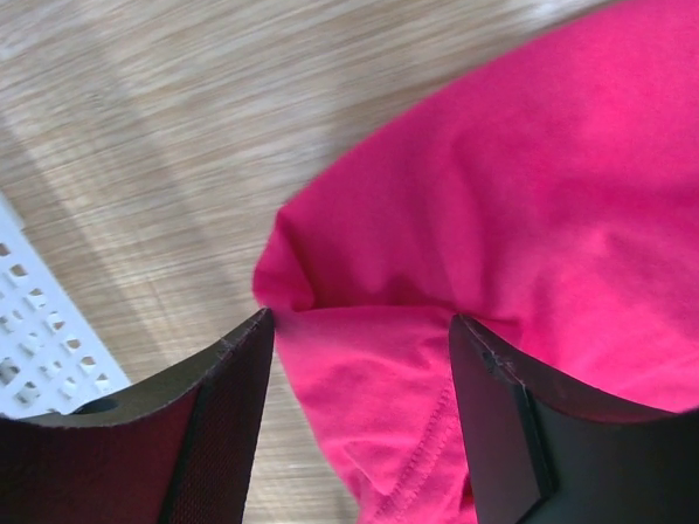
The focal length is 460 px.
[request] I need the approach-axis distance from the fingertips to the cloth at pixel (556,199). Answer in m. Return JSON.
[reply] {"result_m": 0.015}
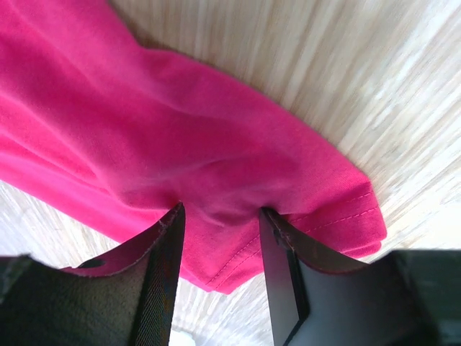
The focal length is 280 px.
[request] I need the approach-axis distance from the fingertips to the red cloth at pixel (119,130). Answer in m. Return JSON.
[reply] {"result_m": 0.015}
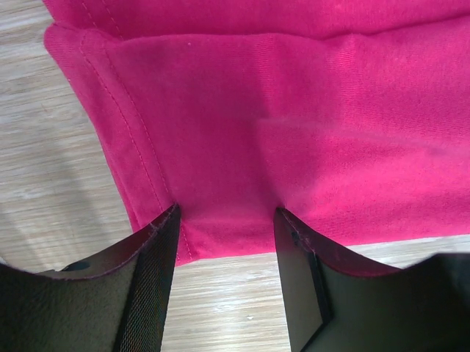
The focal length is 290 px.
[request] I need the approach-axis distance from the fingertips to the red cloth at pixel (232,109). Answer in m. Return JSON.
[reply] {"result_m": 0.021}
